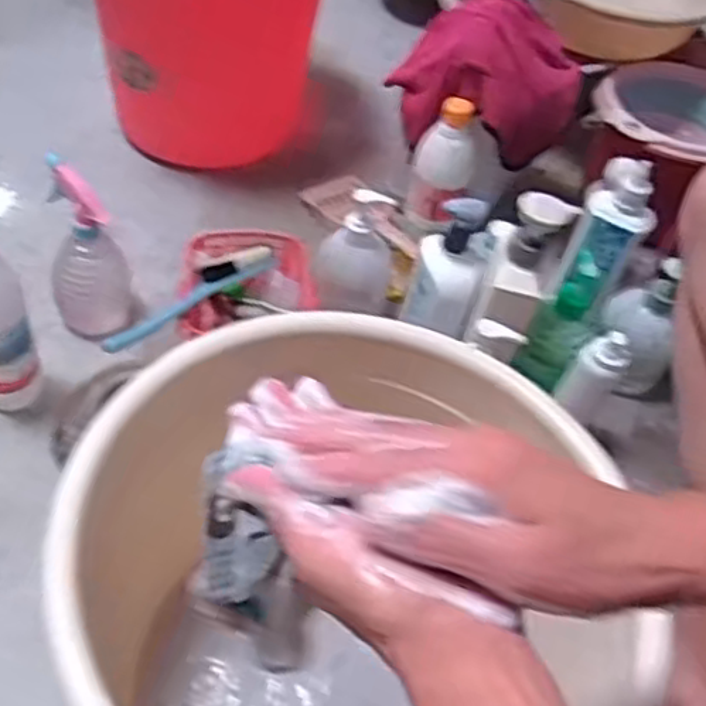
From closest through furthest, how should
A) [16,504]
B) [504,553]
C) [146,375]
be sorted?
[504,553] → [146,375] → [16,504]

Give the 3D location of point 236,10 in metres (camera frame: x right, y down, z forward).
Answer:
(-0.133, -0.395, 0.937)

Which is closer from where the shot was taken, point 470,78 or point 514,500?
point 514,500

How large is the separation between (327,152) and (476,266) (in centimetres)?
34.9

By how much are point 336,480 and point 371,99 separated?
95.9 centimetres

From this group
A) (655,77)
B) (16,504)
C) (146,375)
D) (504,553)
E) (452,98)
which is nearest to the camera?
(504,553)

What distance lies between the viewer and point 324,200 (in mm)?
1083

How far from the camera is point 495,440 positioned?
338mm

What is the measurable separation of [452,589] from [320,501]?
6.0cm

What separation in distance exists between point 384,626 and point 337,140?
91.3 centimetres

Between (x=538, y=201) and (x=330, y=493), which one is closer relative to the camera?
(x=330, y=493)

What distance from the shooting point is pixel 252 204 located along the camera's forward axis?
1089 millimetres

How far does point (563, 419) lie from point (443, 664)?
0.907 ft

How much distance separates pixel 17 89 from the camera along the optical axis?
1172mm

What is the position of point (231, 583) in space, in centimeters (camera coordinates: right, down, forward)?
(-5.2, 9.7, 36.6)

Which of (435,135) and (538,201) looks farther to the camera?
(435,135)

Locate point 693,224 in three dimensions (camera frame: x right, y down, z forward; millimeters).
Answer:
(201, -78, 523)

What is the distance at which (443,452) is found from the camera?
33.9 cm

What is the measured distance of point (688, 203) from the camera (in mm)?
530

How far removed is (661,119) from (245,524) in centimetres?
97.5

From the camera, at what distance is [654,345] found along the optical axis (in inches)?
36.50

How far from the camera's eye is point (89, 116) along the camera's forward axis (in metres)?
1.151

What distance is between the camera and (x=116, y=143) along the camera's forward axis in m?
1.109
